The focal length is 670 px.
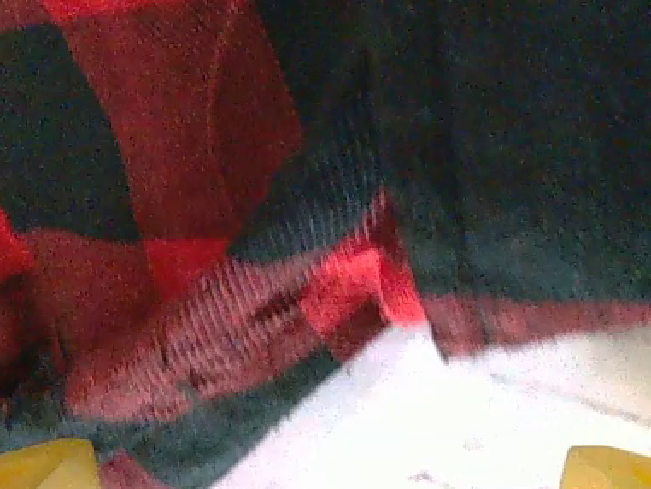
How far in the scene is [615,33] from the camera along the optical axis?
0.074 metres

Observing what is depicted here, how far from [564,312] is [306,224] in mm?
36

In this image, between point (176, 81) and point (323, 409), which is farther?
point (323, 409)

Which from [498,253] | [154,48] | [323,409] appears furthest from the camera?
[323,409]

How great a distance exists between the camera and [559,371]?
0.343 feet

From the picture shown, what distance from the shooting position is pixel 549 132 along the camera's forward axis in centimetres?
7.9

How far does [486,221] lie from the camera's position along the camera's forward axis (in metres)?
0.084

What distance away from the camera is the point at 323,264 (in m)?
0.096

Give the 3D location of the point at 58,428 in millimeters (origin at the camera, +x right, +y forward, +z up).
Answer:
(-48, 122, -33)

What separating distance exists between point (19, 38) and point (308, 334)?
6.9 centimetres

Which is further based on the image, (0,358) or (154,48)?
(0,358)

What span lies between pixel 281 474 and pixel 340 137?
91 millimetres

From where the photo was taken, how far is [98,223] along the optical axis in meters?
0.123

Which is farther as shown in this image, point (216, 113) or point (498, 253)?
point (216, 113)

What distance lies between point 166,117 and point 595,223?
0.224 ft

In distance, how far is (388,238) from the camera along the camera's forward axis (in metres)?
0.091

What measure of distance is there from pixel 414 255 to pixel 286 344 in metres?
0.029

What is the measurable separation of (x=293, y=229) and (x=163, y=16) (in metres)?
0.040

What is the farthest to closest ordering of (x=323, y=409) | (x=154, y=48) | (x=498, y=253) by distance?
1. (x=323, y=409)
2. (x=154, y=48)
3. (x=498, y=253)

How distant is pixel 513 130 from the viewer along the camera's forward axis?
0.261ft

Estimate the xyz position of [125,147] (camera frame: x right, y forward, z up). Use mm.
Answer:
(-34, 115, 17)

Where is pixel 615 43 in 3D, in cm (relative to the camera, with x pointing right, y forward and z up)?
(3.2, 7.4, 2.2)

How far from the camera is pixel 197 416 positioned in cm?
11.5
